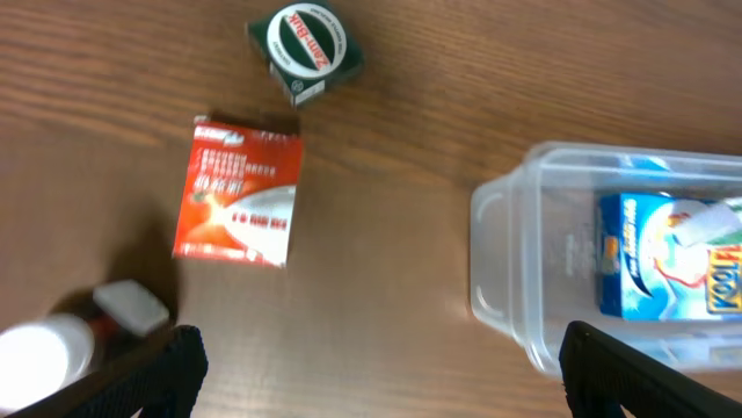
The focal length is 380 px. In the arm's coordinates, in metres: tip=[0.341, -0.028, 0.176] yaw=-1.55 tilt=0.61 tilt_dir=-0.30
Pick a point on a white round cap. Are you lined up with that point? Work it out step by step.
White round cap: at (48, 347)
Spot straight below the gripper: (317, 284)
Error right in the picture ≈ -0.114 m
Error up in the picture ≈ -0.017 m
Picture right, in the arm's axes = (cos(yaw), sin(yaw)) = (cos(-1.55), sin(-1.55)) = (0.021, -1.000)
Picture up, in the arm's axes = (-sin(yaw), cos(yaw)) = (1.000, 0.021)
Move = error right · picture right + error up · picture up = -0.114 · (0.021, -1.000) + (-0.017) · (1.000, 0.021) = (-0.019, 0.114) m
Target = tip + move = (0.341, -0.028) + (-0.019, 0.114) = (0.322, 0.086) m
Distance to move = √((-0.019)² + 0.114²) = 0.116 m
Lined up (within 0.02 m)? 0.116 ≥ 0.02, so no
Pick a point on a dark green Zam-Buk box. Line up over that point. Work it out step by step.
Dark green Zam-Buk box: at (313, 53)
Spot straight below the gripper: (317, 284)
Error right in the picture ≈ -0.010 m
Error up in the picture ≈ 0.161 m
Picture right, in the arm's axes = (cos(yaw), sin(yaw)) = (cos(-1.55), sin(-1.55)) = (0.021, -1.000)
Picture up, in the arm's axes = (-sin(yaw), cos(yaw)) = (1.000, 0.021)
Move = error right · picture right + error up · picture up = -0.010 · (0.021, -1.000) + 0.161 · (1.000, 0.021) = (0.161, 0.013) m
Target = tip + move = (0.341, -0.028) + (0.161, 0.013) = (0.502, -0.015) m
Distance to move = √(0.161² + 0.013²) = 0.162 m
Lined up to begin with (within 0.02 m)? 0.162 ≥ 0.02, so no
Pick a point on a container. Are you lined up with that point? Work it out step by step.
Container: at (535, 204)
Spot straight below the gripper: (317, 284)
Error right in the picture ≈ 0.114 m
Error up in the picture ≈ 0.052 m
Picture right, in the arm's axes = (cos(yaw), sin(yaw)) = (cos(-1.55), sin(-1.55)) = (0.021, -1.000)
Picture up, in the arm's axes = (-sin(yaw), cos(yaw)) = (1.000, 0.021)
Move = error right · picture right + error up · picture up = 0.114 · (0.021, -1.000) + 0.052 · (1.000, 0.021) = (0.054, -0.113) m
Target = tip + move = (0.341, -0.028) + (0.054, -0.113) = (0.395, -0.141) m
Distance to move = √(0.054² + (-0.113)²) = 0.125 m
Lined up (within 0.02 m)? 0.125 ≥ 0.02, so no
